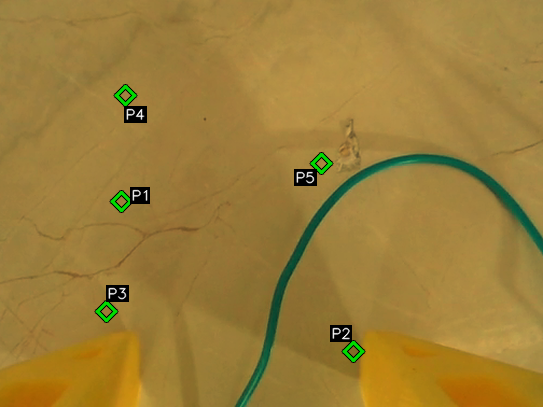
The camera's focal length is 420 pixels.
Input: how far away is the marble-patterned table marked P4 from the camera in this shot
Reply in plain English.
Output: I'd say 92mm.
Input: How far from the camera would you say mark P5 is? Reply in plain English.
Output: The camera is 94mm from mark P5.
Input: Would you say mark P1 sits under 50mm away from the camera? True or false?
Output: false
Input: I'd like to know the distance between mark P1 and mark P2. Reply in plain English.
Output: roughly 61mm
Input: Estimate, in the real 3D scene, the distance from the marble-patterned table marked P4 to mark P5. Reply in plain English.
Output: 46mm
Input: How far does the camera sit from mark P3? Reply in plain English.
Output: 93mm or so.
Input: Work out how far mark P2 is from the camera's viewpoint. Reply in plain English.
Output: Looks like 95mm.
